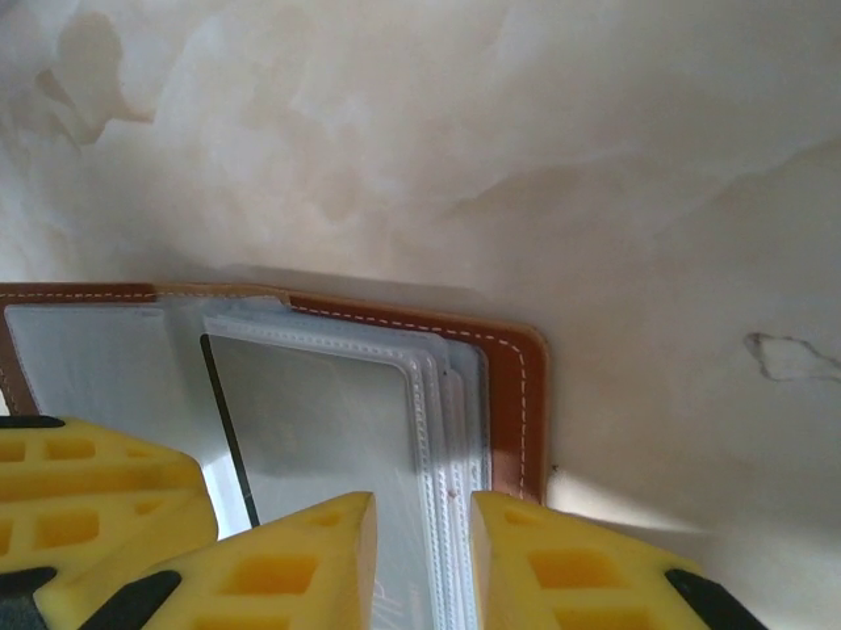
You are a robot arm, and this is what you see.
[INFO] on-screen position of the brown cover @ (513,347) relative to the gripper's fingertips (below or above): Above
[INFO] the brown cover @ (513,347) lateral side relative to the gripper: Right
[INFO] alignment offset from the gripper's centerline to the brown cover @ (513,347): Right: 0.015 m and up: 0.029 m
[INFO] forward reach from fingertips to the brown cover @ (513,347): 0.010 m
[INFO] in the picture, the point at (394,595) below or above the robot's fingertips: Below
